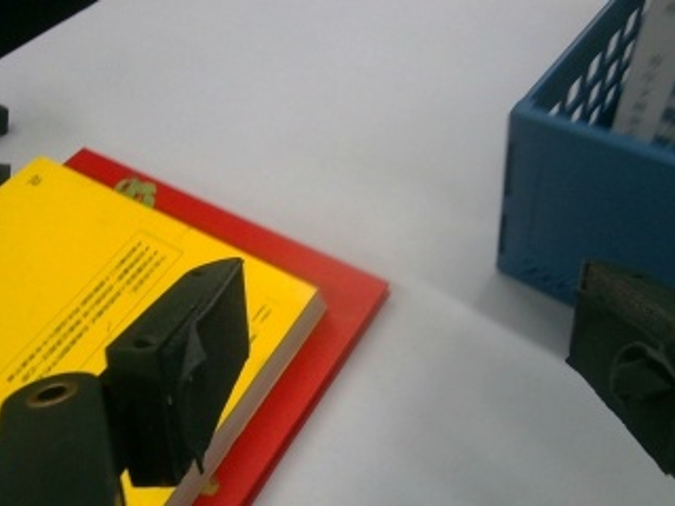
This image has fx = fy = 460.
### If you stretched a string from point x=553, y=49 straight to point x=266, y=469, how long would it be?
0.292 metres.

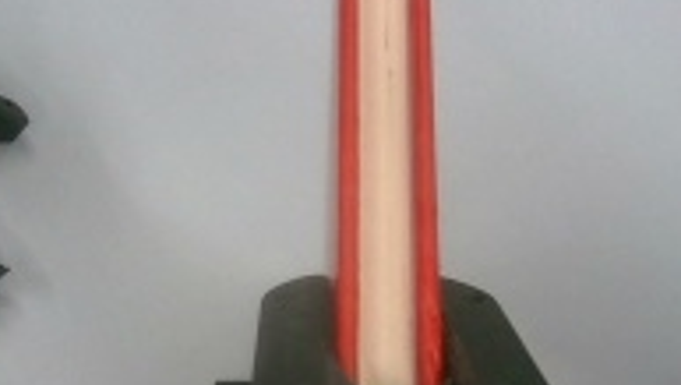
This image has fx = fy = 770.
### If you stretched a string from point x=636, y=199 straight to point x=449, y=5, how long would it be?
0.138 metres.

